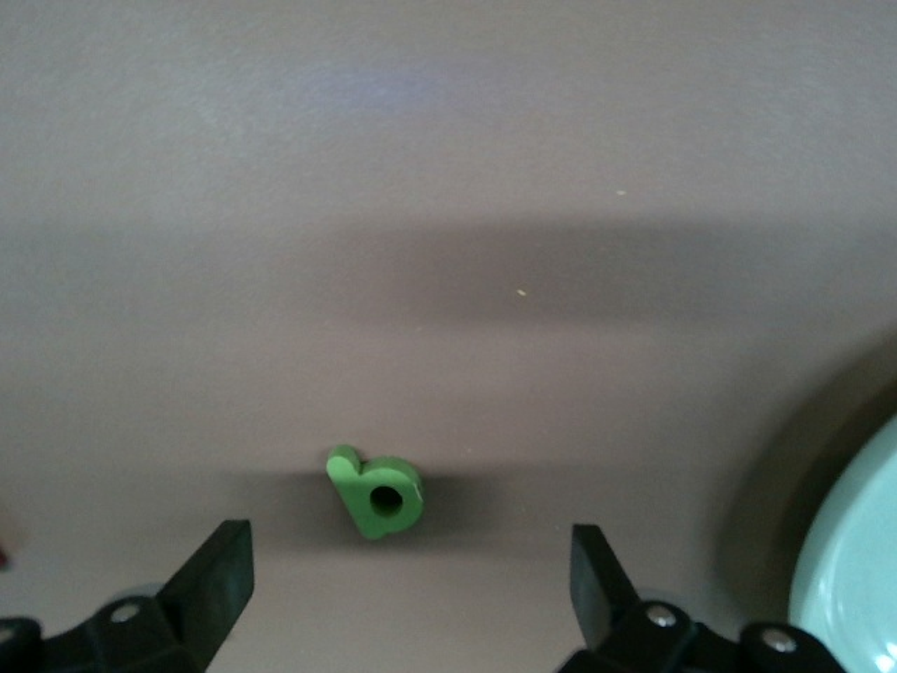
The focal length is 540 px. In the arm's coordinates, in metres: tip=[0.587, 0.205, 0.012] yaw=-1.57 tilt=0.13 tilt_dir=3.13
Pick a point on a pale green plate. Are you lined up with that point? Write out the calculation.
Pale green plate: at (845, 578)
Going straight down, the gripper lands at: (418, 514)
Error right in the image ≈ 0.142 m
Error up in the image ≈ -0.024 m
Image right, in the arm's axes = (cos(yaw), sin(yaw)) = (cos(-1.57), sin(-1.57)) = (0.001, -1.000)
Image up, in the arm's axes = (-sin(yaw), cos(yaw)) = (1.000, 0.001)
Move = error right × image right + error up × image up = 0.142 × (0.001, -1.000) + (-0.024) × (1.000, 0.001) = (-0.024, -0.142) m
Target = tip + move = (0.587, 0.205) + (-0.024, -0.142) = (0.563, 0.063) m
Distance to move = √((-0.024)² + (-0.142)²) = 0.144 m
Lined up (within 0.02 m)? 0.144 ≥ 0.02, so no
